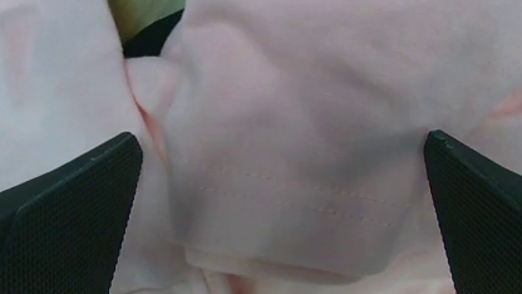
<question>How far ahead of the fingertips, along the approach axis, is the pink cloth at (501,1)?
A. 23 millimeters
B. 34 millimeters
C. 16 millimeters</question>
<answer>B</answer>
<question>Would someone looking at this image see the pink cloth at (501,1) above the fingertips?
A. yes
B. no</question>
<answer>A</answer>
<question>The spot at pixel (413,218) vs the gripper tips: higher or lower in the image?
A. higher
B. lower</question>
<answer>B</answer>
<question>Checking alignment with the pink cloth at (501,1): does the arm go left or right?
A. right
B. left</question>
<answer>A</answer>
